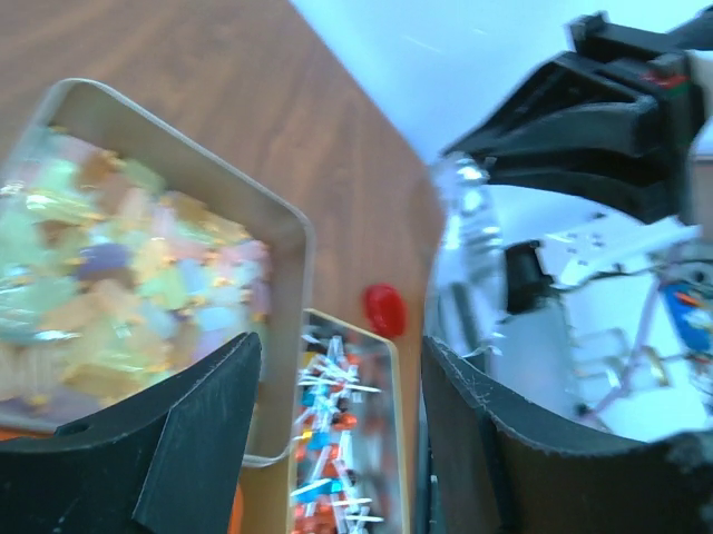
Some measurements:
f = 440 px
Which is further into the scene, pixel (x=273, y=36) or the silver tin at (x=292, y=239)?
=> Pixel (x=273, y=36).
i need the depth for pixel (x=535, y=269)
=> 535 millimeters.
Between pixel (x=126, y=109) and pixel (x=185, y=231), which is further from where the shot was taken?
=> Pixel (x=185, y=231).
